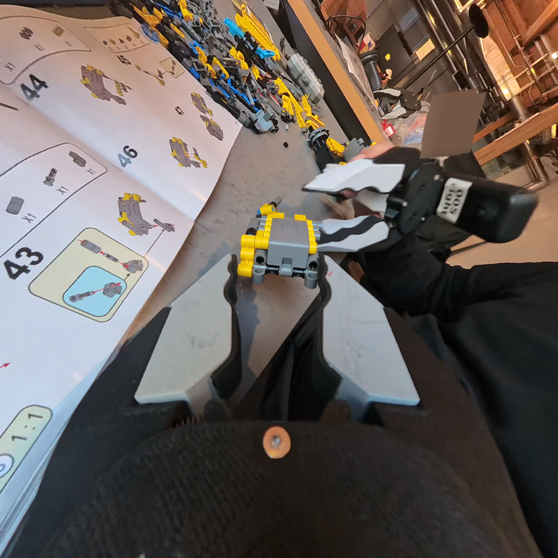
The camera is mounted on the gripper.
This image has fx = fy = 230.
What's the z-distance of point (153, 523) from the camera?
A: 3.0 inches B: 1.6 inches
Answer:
B
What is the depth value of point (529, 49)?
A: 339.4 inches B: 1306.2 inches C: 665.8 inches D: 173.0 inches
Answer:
D
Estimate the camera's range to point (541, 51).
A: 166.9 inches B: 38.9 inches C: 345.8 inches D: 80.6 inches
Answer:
A
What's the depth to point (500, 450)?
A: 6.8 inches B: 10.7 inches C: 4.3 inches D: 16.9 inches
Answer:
A
